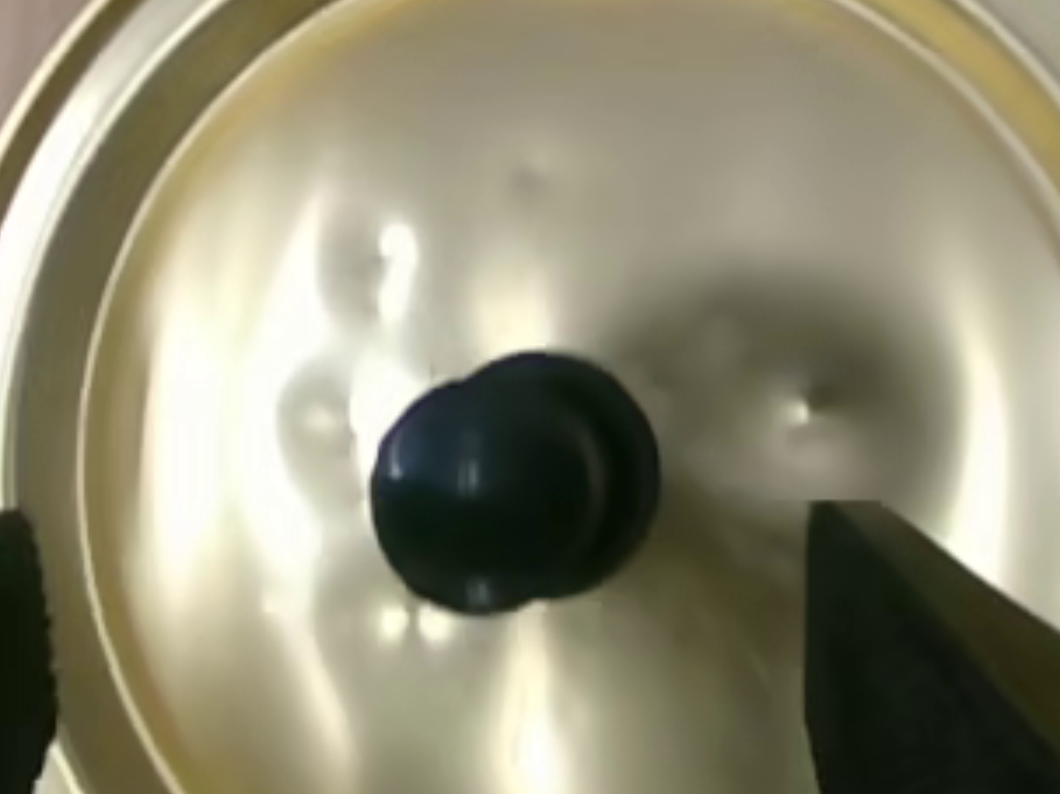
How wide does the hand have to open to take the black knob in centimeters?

3

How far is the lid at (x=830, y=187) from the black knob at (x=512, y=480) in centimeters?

5

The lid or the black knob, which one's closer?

black knob

